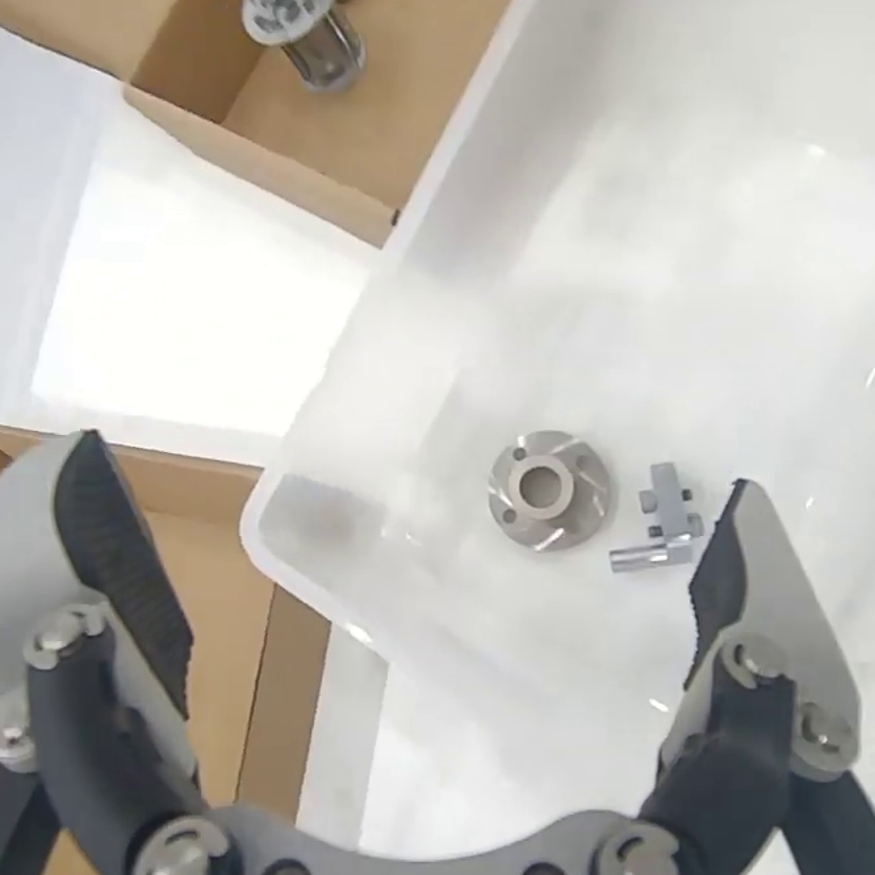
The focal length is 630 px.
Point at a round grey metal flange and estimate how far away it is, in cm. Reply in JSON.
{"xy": [549, 488], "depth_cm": 29.1}
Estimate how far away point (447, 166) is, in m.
0.276
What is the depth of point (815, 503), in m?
0.254
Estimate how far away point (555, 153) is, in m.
0.315
